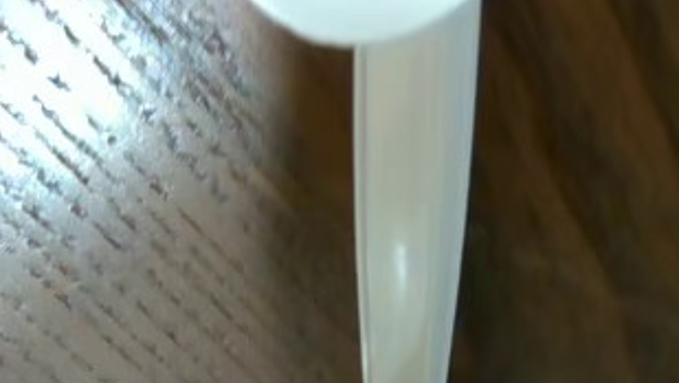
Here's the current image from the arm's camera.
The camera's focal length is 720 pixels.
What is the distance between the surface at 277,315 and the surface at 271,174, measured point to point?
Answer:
Around 0.018 m
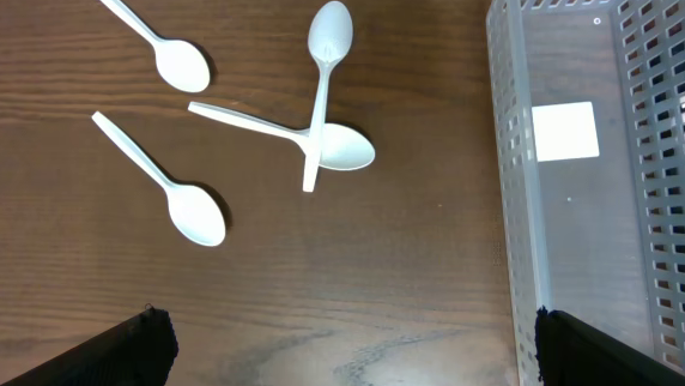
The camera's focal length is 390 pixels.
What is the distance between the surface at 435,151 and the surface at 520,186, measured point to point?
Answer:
Around 0.084 m
